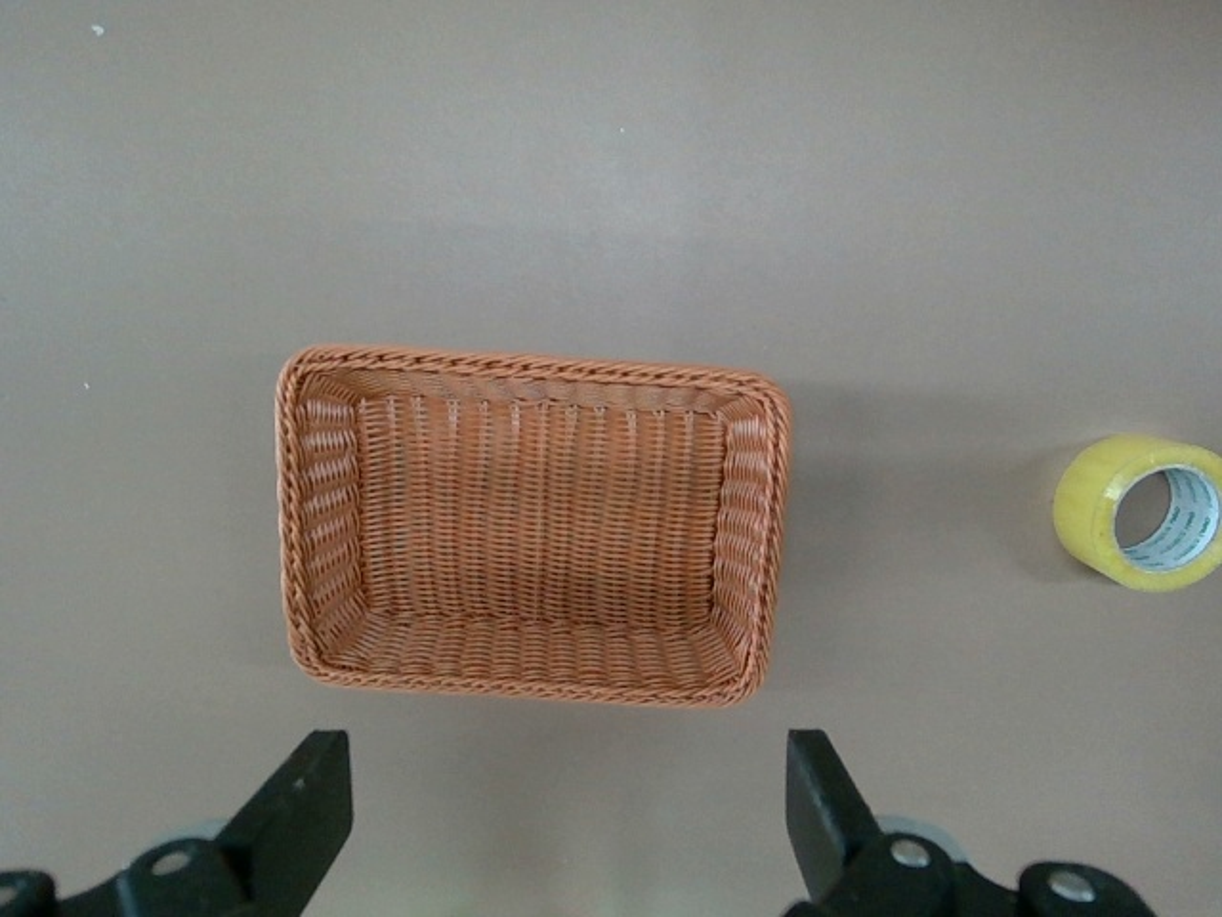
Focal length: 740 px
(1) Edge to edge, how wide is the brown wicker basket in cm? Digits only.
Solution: 23.9
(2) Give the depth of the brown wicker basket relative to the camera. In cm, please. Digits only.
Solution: 56.9
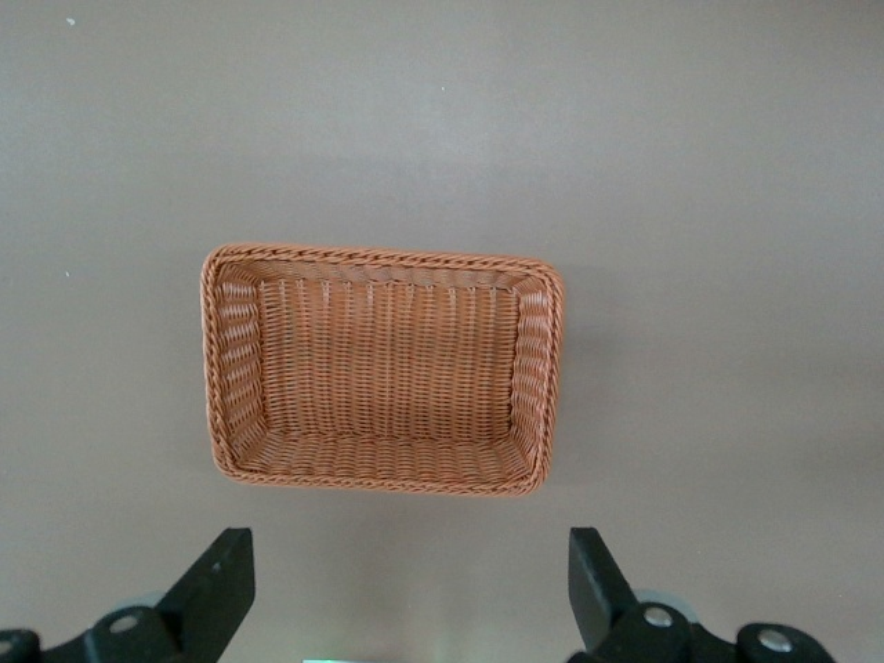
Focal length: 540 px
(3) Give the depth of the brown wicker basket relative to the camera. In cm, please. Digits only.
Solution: 58.3
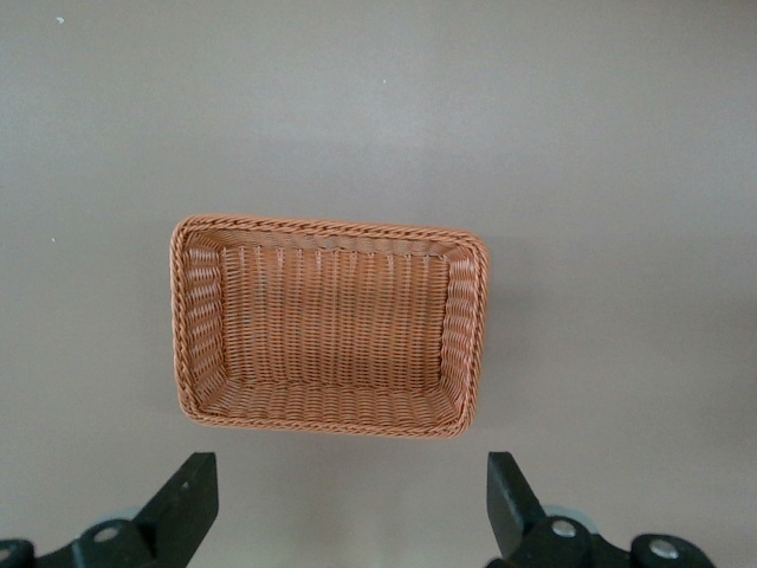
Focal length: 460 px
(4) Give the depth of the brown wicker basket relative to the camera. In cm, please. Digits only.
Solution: 56.9
